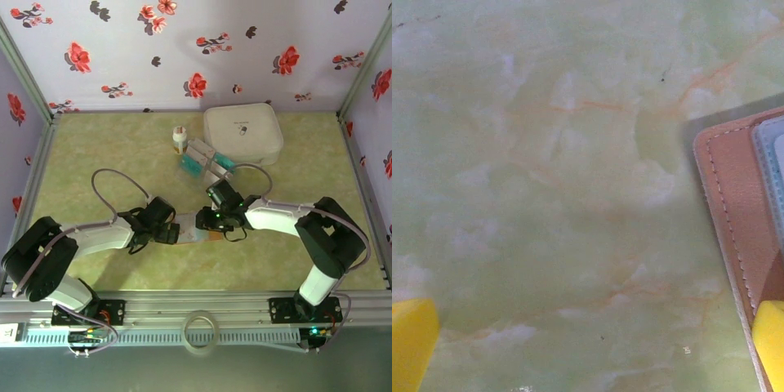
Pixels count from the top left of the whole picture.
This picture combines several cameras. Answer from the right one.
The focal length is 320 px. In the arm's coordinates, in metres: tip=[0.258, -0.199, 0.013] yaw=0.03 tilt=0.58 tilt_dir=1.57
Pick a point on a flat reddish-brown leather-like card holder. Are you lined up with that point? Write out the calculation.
Flat reddish-brown leather-like card holder: pixel (731, 204)
Going straight down, the gripper lands at: (595, 295)
Gap right in the picture ≈ 0.039 m
Gap up in the picture ≈ 0.028 m
Picture right, in the arm's axes = (cos(yaw), sin(yaw)) = (cos(0.03), sin(0.03)) = (1.000, 0.030)
Picture up, in the arm's axes = (-sin(yaw), cos(yaw)) = (-0.030, 1.000)
Move = gap right * picture right + gap up * picture up = 0.039 * (1.000, 0.030) + 0.028 * (-0.030, 1.000) = (0.038, 0.029) m
New position = tip + move = (0.258, -0.199) + (0.038, 0.029) = (0.296, -0.170) m
Length of the move = sqrt(0.038^2 + 0.029^2) = 0.048 m
Lined up (within 0.02 m)? 0.048 >= 0.02, so no
